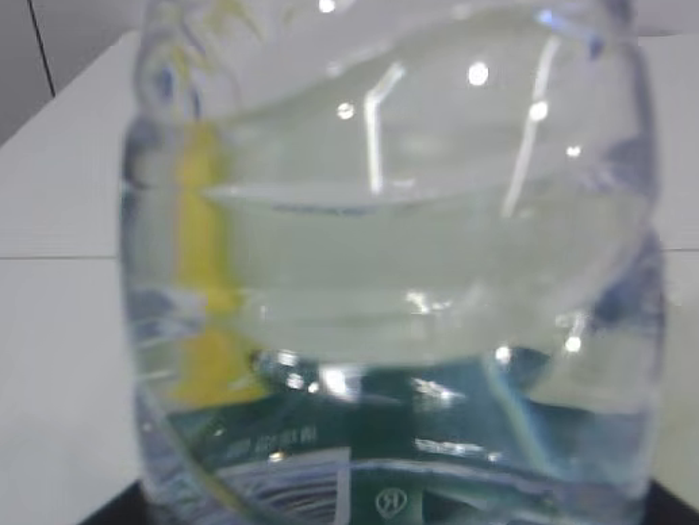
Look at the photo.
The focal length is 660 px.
**Question:** From this vantage point, how far off is the spot at pixel (686, 202) in meters?
**Answer:** ~0.510 metres

**Question:** What's the camera depth reading for the spot at pixel (665, 497) in meters?
**Answer:** ~0.080 metres

**Question:** How much more distant from the viewpoint is the spot at pixel (675, 22) than the spot at pixel (660, 298) in meters?
**Answer:** ~0.536 metres

**Question:** Estimate the distance that separates the spot at pixel (50, 267) and the spot at pixel (686, 202). In meters, please.
**Answer:** ~0.465 metres

**Question:** Need depth of the spot at pixel (663, 6) from the camera. In meters, please.
**Answer:** ~0.927 metres

**Question:** Along the viewing direction, how far away is the spot at pixel (14, 371) in meters?
**Answer:** ~0.365 metres

